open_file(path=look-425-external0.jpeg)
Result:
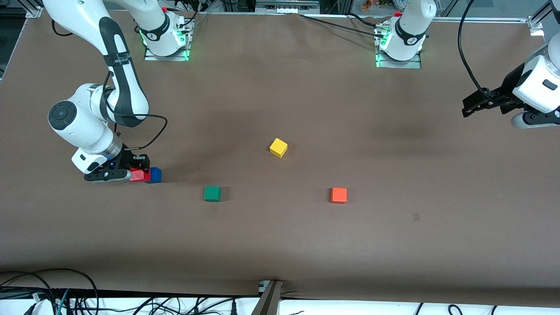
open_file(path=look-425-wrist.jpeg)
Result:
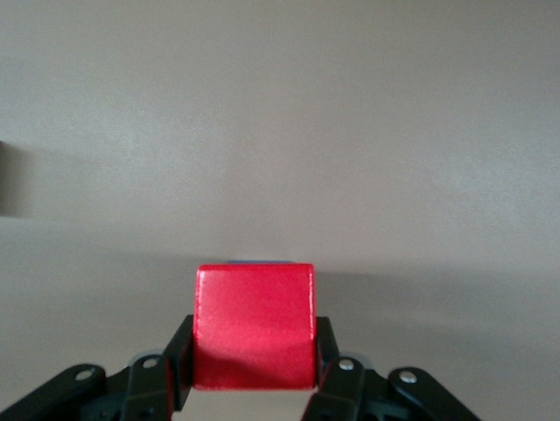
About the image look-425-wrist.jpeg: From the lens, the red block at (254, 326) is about 13.4 cm away.
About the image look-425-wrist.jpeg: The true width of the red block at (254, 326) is 4.9 cm.
